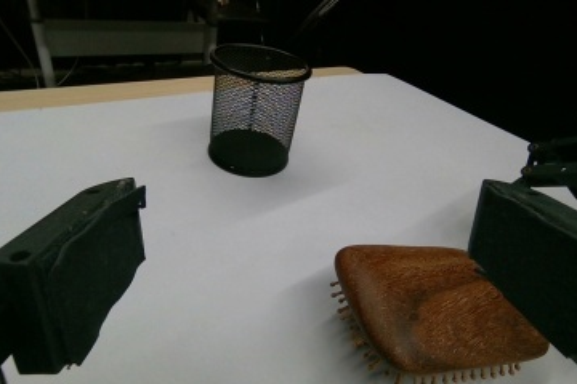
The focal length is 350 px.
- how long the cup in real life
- 12.7 cm
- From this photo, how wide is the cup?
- 7.6 cm
